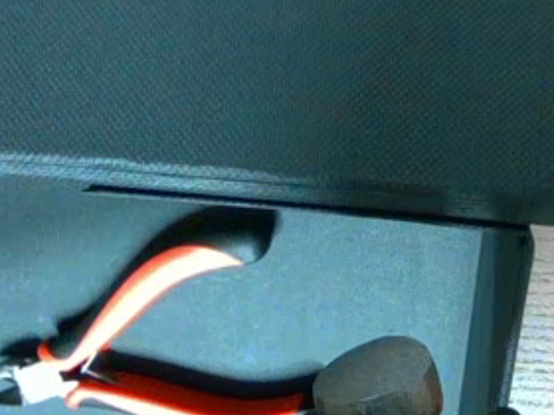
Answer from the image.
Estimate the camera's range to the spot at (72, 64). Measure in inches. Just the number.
4.6

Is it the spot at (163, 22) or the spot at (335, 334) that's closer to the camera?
spot at (163, 22)

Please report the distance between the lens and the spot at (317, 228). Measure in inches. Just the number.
7.6

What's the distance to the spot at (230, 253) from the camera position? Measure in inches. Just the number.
7.6

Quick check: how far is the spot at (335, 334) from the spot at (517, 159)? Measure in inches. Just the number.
4.6

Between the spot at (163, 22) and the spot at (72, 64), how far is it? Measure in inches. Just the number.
0.7

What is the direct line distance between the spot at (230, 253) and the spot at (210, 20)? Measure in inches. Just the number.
3.7

